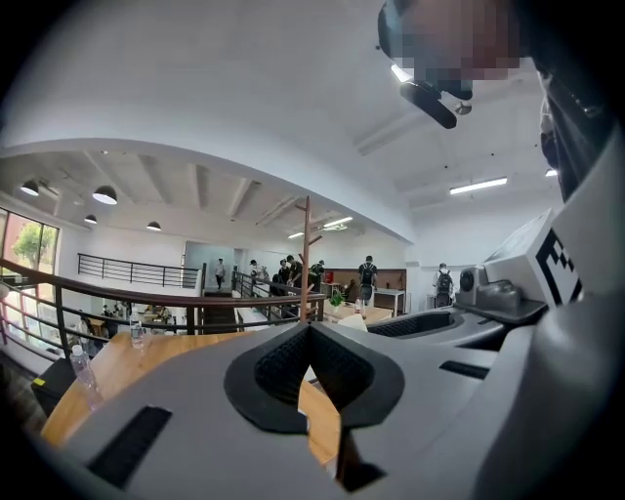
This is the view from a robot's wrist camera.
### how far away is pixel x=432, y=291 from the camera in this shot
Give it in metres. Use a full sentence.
Pixel x=432, y=291 is at a depth of 3.250 m.

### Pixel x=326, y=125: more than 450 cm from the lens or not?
No.

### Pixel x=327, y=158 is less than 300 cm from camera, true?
Yes.

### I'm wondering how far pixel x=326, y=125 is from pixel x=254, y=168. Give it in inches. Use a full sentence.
Measured in 3D, the distance from pixel x=254, y=168 to pixel x=326, y=125 is 61.8 in.

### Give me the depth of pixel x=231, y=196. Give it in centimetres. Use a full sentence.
From the lens, pixel x=231, y=196 is about 442.6 cm away.

